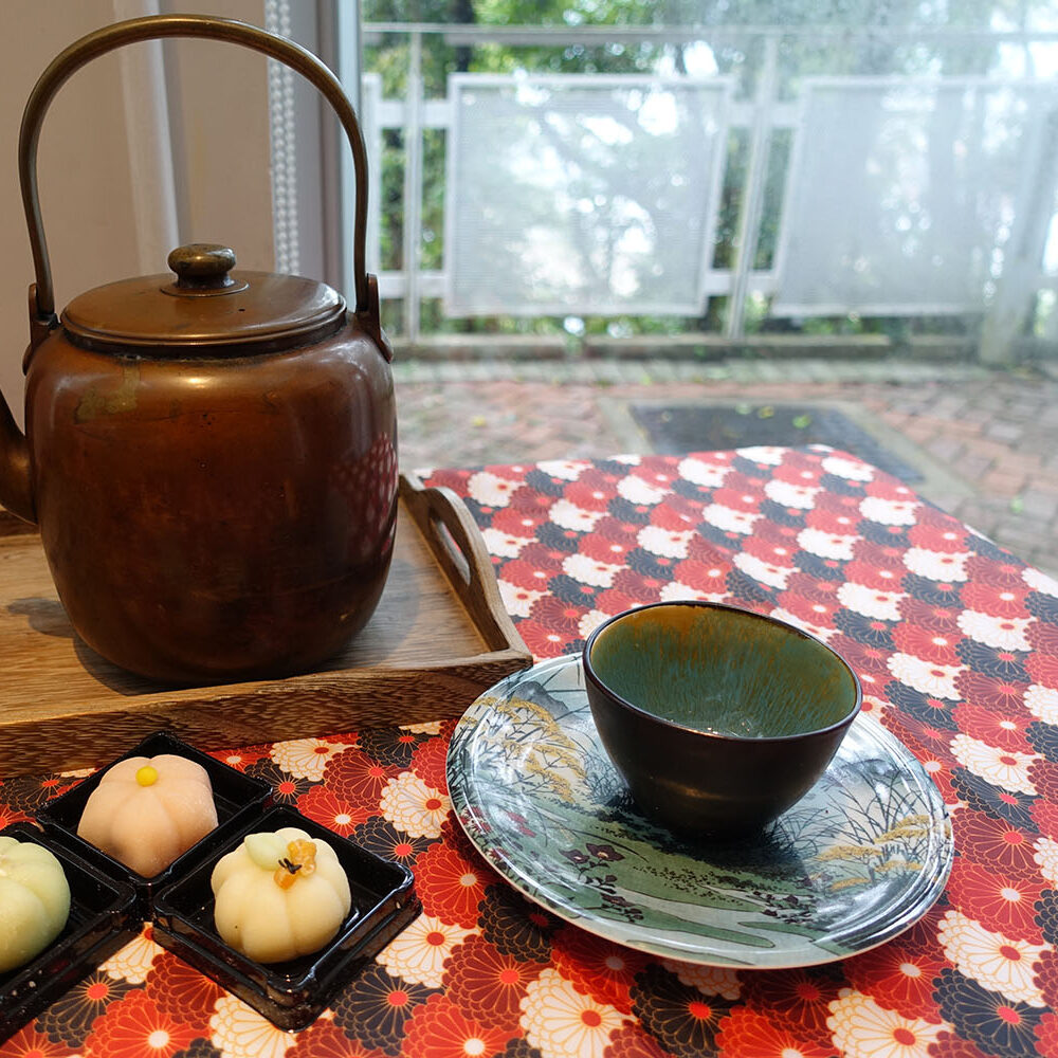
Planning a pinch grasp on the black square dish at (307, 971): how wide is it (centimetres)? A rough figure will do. 7 centimetres
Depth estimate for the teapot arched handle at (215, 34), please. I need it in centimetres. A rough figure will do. 50 centimetres
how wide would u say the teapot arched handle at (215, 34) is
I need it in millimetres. 145 millimetres
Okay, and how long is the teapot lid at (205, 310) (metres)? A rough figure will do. 0.11 metres
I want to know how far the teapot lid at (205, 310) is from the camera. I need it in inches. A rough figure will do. 20 inches
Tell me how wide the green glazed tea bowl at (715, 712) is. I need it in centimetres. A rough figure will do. 9 centimetres
